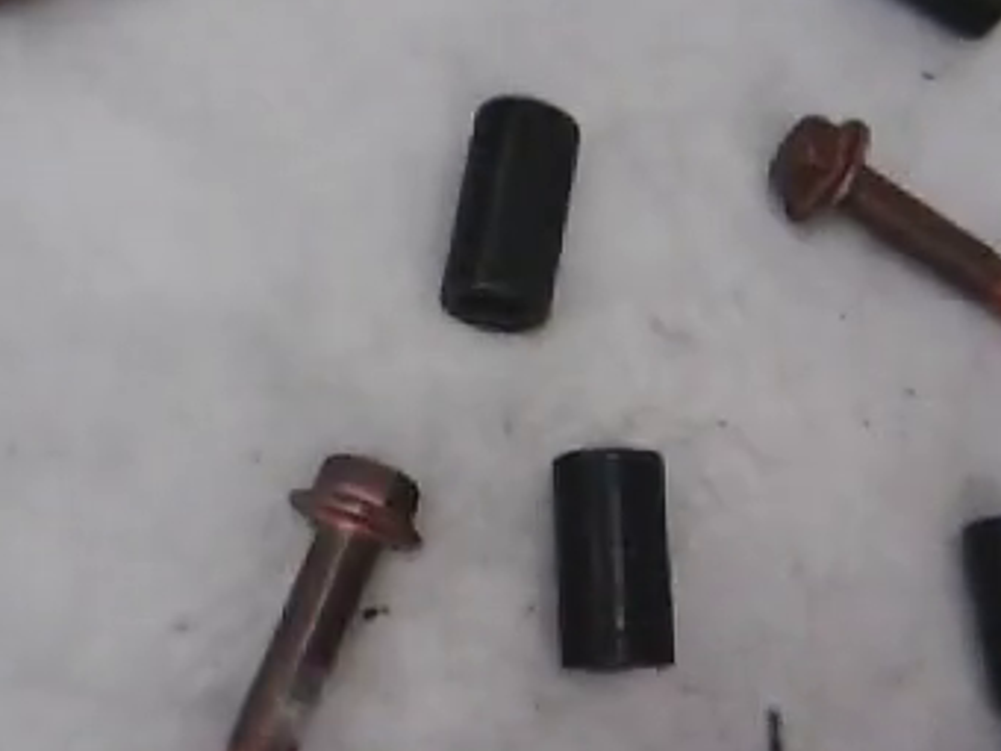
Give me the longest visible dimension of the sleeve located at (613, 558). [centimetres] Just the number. 3
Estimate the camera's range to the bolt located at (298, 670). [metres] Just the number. 0.20
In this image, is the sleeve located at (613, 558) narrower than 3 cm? yes
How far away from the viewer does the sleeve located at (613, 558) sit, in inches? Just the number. 9
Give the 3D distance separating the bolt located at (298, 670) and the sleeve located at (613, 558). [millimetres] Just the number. 50
